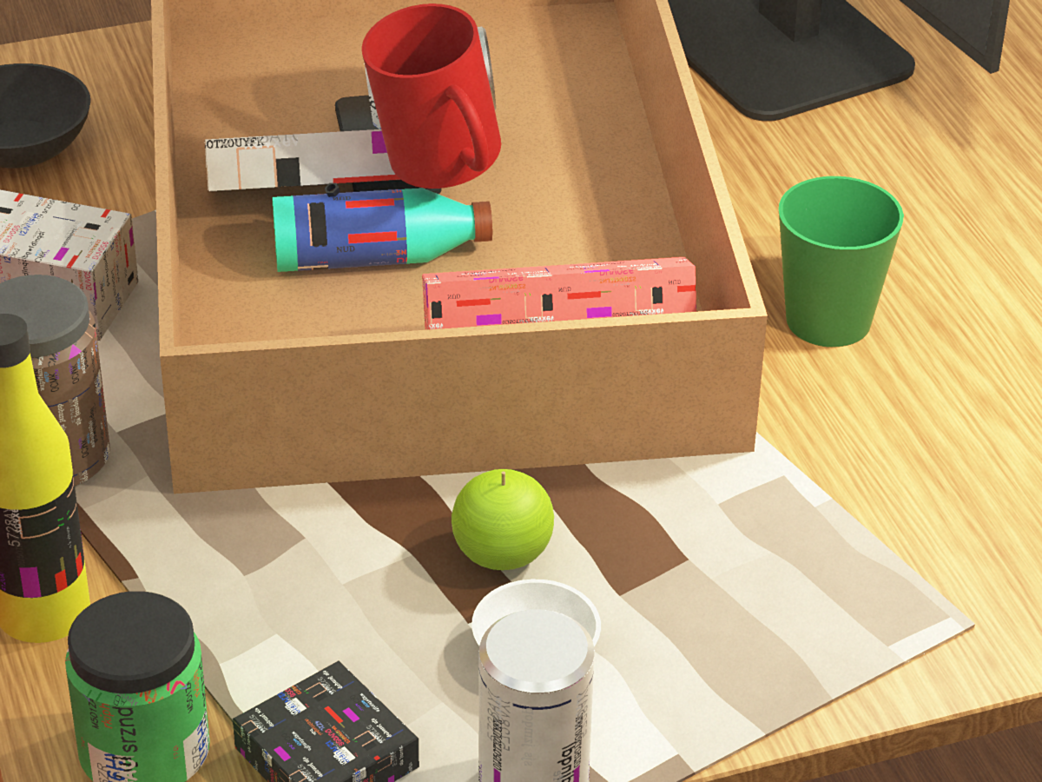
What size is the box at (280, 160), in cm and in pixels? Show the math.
Real span: about 13.5 cm
Edges: (207, 165), (387, 154)
Span in the image = sqrt((387 - 207)^2 + (165 - 154)^2) = 180 px
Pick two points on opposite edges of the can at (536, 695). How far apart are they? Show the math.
Real span: about 6.5 cm
Edges: (478, 695), (592, 695)
Span in the image = 592 - 478 = 114 px
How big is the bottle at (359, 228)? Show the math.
Real span: about 16.2 cm
Edges: (274, 234), (492, 220)
Span in the image = sqrt((492 - 274)^2 + (234 - 220)^2) = 218 px
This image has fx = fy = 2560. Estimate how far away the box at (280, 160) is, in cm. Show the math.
Depth = focal length * real span / span in the image = 2560 * 13.5 / 180 = 192.0 cm
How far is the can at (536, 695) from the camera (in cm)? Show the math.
Depth = focal length * real span / span in the image = 2560 * 6.5 / 114 = 146.0 cm
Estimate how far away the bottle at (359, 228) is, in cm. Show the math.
Depth = focal length * real span / span in the image = 2560 * 16.2 / 218 = 190.2 cm
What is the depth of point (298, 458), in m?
1.73
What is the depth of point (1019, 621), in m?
1.66
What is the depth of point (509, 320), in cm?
177.0
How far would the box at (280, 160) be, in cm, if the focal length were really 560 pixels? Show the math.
Depth = focal length * real span / span in the image = 560 * 13.5 / 180 = 42.0 cm
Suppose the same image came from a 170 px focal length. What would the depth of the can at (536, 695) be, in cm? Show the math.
Depth = focal length * real span / span in the image = 170 * 6.5 / 114 = 9.7 cm
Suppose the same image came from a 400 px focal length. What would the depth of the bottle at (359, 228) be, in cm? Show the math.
Depth = focal length * real span / span in the image = 400 * 16.2 / 218 = 29.7 cm
